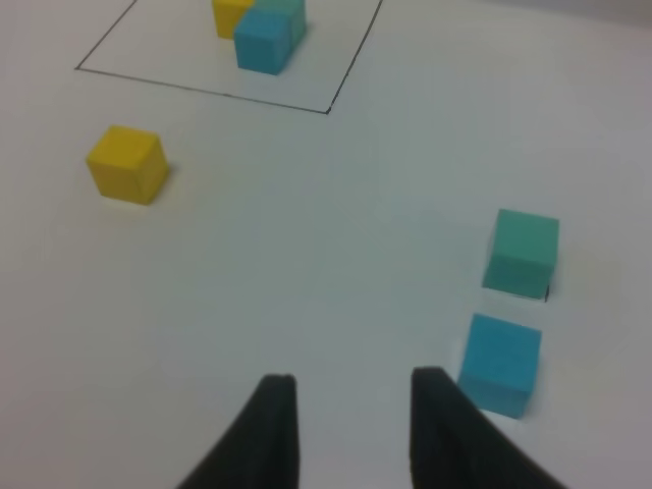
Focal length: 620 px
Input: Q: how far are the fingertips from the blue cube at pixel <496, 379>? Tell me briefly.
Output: Distance is 23.3 cm.
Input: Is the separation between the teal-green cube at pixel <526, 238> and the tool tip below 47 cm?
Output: yes
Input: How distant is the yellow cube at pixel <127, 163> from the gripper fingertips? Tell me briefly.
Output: About 35.1 cm from the yellow cube at pixel <127, 163>.
